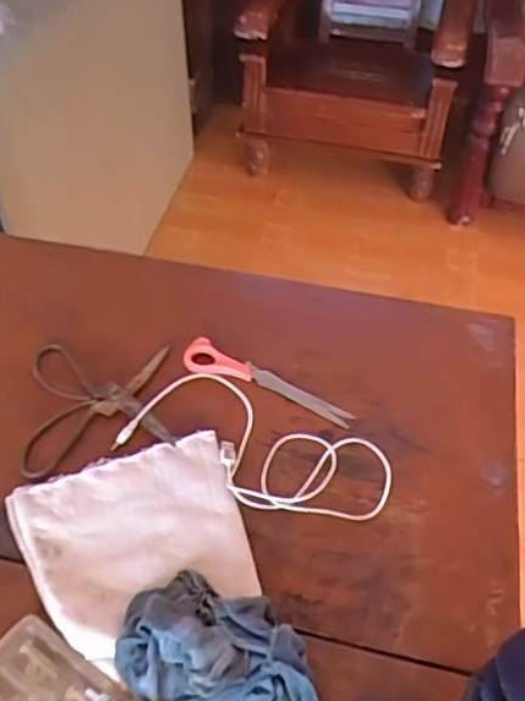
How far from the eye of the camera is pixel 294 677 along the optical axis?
49.0cm

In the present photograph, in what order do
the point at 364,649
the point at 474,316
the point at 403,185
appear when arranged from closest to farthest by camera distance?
the point at 364,649, the point at 474,316, the point at 403,185

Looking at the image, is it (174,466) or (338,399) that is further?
(338,399)

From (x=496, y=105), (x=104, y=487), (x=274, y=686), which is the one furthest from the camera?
(x=496, y=105)

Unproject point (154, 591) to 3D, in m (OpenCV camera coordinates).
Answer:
(-0.088, 0.198, 0.561)

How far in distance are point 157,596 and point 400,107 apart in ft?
6.126

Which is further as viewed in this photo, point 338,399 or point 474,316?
point 474,316

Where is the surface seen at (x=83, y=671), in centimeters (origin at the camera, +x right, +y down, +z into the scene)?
(-13.5, 24.3, 51.6)

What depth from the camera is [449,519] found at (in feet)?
2.073

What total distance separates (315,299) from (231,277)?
0.349 ft

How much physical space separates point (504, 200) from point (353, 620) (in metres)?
1.861

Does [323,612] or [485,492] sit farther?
[485,492]

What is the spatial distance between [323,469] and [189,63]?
1.802 m

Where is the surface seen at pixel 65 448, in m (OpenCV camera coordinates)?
(-0.191, 0.095, 0.671)

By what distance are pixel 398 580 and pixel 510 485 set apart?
0.158 metres

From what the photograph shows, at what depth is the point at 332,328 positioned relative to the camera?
816mm

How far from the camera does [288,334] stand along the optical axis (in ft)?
2.694

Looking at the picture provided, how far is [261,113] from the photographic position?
2149 millimetres

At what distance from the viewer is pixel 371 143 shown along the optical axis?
2176 millimetres

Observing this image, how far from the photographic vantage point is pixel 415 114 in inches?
81.97

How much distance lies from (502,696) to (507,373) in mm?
452

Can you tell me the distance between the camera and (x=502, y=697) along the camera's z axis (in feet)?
1.151

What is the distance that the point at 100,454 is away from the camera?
26.25 inches
